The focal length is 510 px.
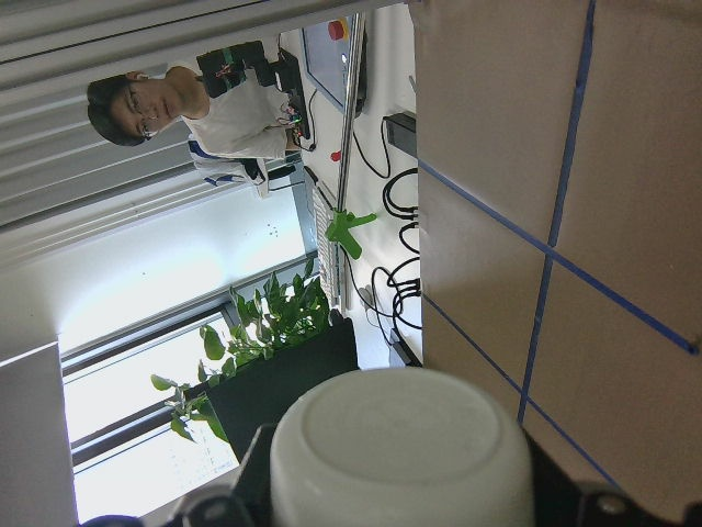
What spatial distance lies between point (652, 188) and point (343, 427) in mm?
373

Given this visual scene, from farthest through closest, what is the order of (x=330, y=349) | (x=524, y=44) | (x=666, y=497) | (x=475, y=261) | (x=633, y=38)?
(x=330, y=349) > (x=475, y=261) > (x=666, y=497) > (x=524, y=44) > (x=633, y=38)

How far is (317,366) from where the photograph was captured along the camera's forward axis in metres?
1.063

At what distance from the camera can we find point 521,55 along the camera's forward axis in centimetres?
45.3

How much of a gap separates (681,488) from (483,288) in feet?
0.963

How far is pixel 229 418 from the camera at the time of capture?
1.014 meters

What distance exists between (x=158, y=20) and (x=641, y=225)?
16.93 inches

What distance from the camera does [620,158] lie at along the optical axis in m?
0.403

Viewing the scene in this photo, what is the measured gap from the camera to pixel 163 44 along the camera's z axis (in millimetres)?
435

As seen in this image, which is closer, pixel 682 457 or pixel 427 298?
pixel 682 457

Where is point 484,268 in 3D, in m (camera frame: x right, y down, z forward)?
(0.164, 0.006, 0.640)

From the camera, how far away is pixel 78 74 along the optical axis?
0.417 meters

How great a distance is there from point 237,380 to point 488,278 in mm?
542

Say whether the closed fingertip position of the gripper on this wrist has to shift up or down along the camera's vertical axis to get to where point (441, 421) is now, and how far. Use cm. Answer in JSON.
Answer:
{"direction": "up", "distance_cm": 2.4}

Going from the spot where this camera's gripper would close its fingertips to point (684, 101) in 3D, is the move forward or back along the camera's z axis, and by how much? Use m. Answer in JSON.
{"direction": "forward", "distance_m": 0.180}

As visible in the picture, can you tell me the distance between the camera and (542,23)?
0.420 meters

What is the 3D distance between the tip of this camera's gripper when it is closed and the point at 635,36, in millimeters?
343

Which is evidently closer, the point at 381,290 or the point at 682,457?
the point at 682,457

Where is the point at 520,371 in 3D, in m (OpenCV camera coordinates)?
(0.216, 0.140, 0.660)

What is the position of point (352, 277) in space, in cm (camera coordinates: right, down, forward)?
(-0.2, 3.5, 129.0)

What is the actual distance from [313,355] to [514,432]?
947mm

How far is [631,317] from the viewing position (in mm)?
457

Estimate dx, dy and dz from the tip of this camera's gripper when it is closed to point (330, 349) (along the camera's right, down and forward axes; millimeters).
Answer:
(-59, 121, 898)

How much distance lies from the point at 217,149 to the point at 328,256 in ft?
1.620

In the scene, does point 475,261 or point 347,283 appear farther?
point 347,283

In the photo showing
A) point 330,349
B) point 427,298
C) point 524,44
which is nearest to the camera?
point 524,44

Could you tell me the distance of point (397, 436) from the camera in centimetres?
10.6
